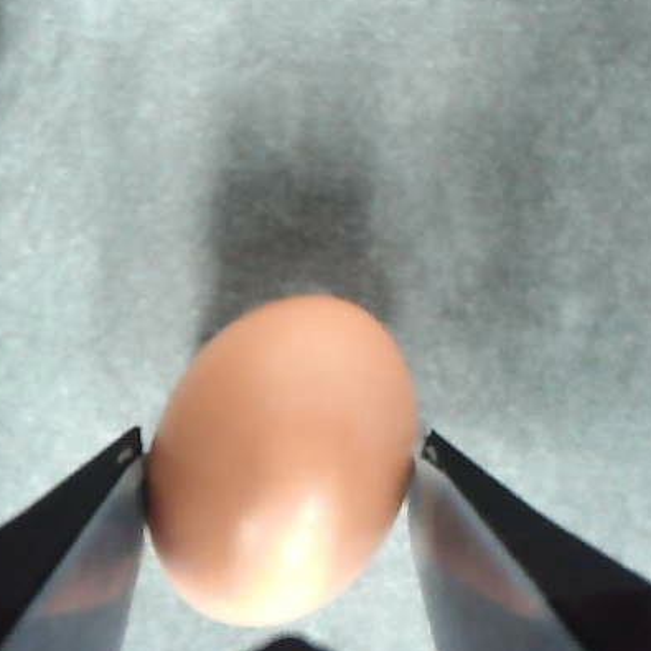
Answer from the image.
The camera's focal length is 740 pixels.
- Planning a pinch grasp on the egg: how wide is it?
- 1.5 inches.
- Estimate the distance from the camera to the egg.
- 4.1 inches.
